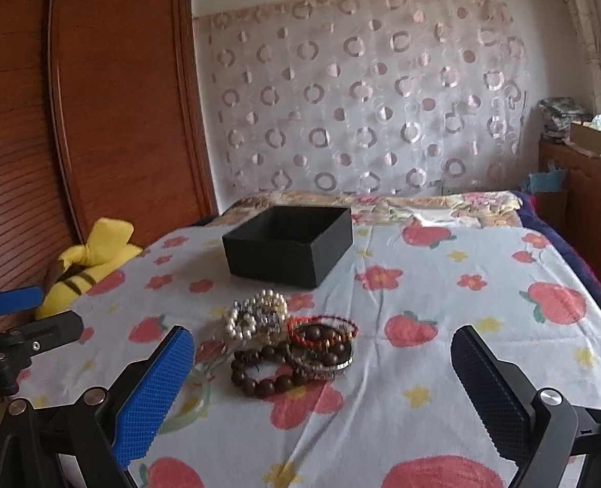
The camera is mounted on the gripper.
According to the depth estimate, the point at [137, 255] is 53.0 cm from the camera.
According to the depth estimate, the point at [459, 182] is 197.9 cm from the camera.
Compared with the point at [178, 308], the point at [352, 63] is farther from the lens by 150.7 cm.
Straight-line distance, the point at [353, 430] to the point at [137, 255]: 49.0 cm.
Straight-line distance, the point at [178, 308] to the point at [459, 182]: 210.6 cm.
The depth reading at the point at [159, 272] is 45.5 cm.
